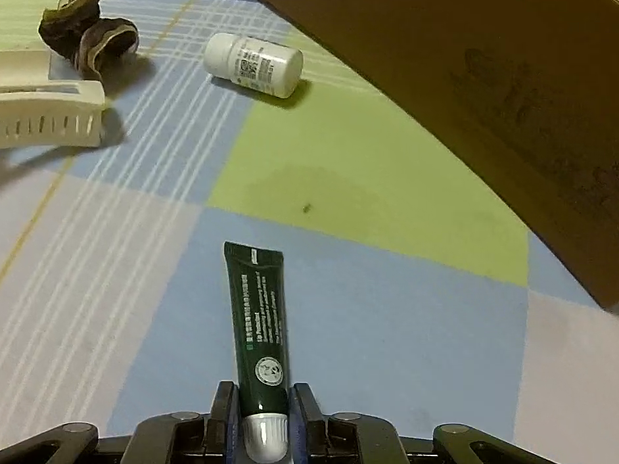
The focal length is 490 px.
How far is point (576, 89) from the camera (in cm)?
14.2
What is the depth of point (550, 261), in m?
0.194
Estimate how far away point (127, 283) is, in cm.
19.2
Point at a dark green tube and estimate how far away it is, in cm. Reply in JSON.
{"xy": [257, 341], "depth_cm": 15.2}
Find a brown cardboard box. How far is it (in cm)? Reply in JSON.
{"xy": [493, 40], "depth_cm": 16.3}
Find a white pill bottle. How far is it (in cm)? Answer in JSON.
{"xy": [254, 63], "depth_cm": 22.6}
